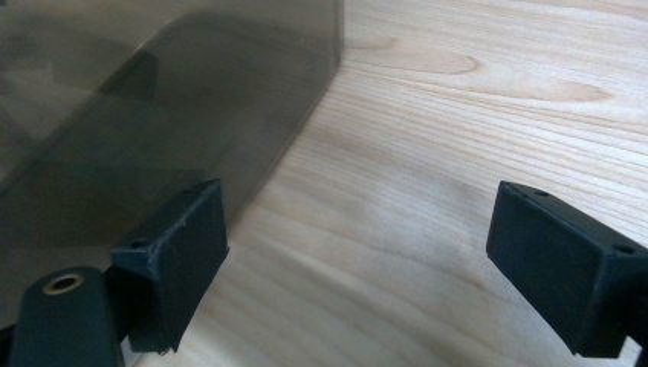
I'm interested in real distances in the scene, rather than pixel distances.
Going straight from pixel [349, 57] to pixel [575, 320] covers 0.142m.
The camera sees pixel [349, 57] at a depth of 0.168m.
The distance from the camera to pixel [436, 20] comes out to 0.171m.
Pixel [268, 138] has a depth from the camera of 0.152m.
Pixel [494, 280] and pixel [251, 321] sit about 0.082m from each other.
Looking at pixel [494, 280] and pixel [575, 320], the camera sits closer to pixel [575, 320].
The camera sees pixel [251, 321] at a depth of 0.114m.
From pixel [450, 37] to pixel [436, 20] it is 0.015m.
